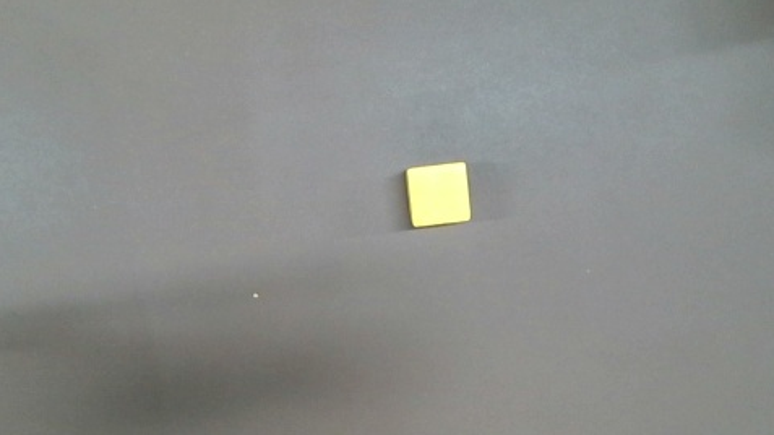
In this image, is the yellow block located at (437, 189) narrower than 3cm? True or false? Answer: false
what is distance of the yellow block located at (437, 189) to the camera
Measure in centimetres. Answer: 52.7cm
